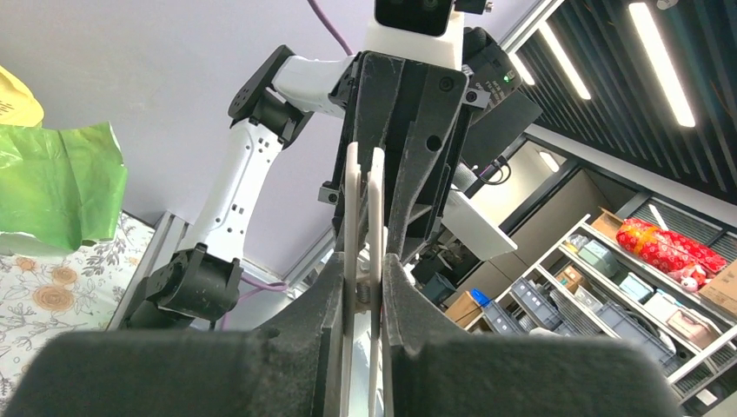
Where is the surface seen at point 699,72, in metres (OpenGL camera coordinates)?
(2.180, 0.928, -2.452)

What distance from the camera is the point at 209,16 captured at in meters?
0.606

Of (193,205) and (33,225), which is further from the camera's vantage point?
(193,205)

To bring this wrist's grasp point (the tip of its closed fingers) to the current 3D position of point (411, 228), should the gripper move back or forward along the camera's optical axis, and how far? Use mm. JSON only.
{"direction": "forward", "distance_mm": 70}

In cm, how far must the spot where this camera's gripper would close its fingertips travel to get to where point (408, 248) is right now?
6.6

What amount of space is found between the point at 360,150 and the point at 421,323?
12.7 cm

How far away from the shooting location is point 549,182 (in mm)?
4237

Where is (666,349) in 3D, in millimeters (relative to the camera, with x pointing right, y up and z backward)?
(2314, -1074, -2890)

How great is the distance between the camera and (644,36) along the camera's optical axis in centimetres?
238.9

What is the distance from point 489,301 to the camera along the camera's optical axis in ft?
13.484

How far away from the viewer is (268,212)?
78.3cm

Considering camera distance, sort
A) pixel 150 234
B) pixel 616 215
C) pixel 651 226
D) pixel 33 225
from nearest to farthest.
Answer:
1. pixel 33 225
2. pixel 150 234
3. pixel 651 226
4. pixel 616 215

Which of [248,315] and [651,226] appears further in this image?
[651,226]

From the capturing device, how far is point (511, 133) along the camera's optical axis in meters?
0.868

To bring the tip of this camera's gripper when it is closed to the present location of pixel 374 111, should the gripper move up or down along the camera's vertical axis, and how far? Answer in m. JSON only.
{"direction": "up", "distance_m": 0.072}

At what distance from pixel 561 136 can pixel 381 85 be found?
498.2 centimetres

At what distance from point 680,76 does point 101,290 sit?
3370 millimetres

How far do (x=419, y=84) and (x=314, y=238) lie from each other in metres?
0.675

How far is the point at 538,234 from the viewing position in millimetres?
4214

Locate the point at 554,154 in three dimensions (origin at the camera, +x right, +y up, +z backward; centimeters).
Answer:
(217.0, 68.9, -439.3)

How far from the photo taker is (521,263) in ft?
13.884

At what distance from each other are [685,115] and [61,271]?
366.1cm

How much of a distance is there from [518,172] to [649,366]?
4.776 m

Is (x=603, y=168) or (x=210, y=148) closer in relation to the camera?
(x=210, y=148)

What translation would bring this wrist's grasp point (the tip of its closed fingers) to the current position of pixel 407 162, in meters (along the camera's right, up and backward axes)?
(0.020, 0.043, -0.037)

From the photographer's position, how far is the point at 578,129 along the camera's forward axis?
431.7 cm

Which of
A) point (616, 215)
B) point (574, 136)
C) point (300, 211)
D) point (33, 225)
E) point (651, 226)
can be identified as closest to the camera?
point (33, 225)
